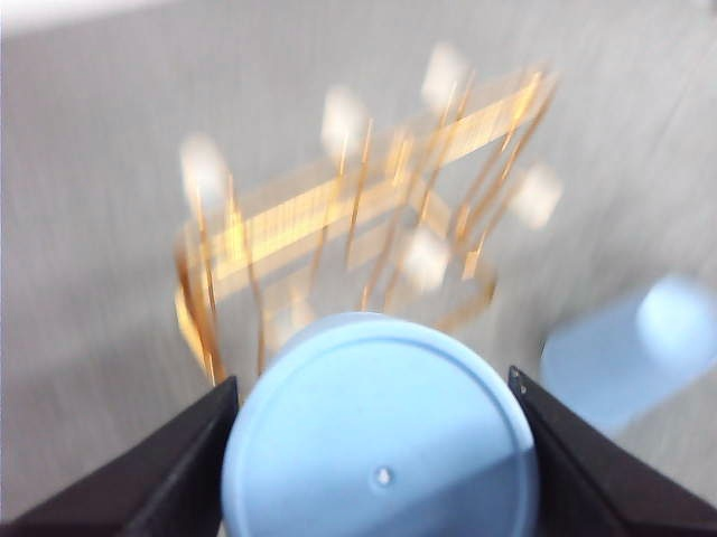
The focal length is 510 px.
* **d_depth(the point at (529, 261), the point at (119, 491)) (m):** 0.394
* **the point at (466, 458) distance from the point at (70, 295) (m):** 0.383
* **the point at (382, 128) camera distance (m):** 0.523
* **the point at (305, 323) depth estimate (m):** 0.405
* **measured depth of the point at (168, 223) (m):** 0.431
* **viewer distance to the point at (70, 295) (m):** 0.385
